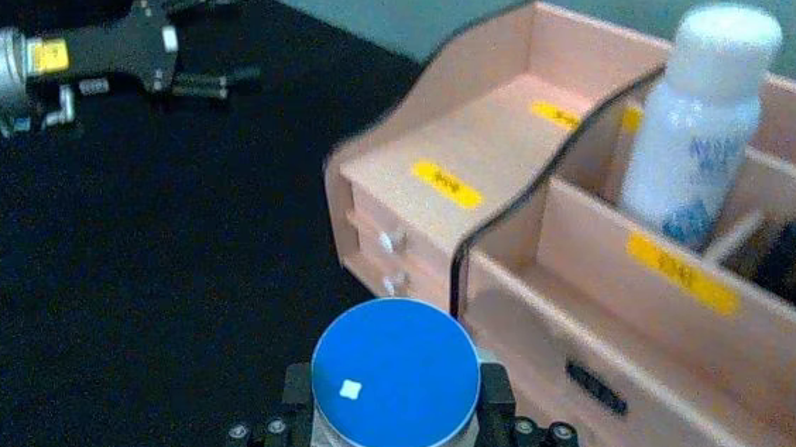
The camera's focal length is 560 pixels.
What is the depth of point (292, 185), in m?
0.469
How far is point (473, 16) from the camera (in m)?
0.535
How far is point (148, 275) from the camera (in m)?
0.403
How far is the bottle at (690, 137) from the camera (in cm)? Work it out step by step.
Physical span ≈ 10.0 cm
Edges: (652, 228), (747, 8)
Apparent span = √((747 − 652)² + (228 − 8)²) = 240 px
Distance from the camera = focal length × physical span / apparent span = 560 × 10.0 / 240 = 23.3 cm
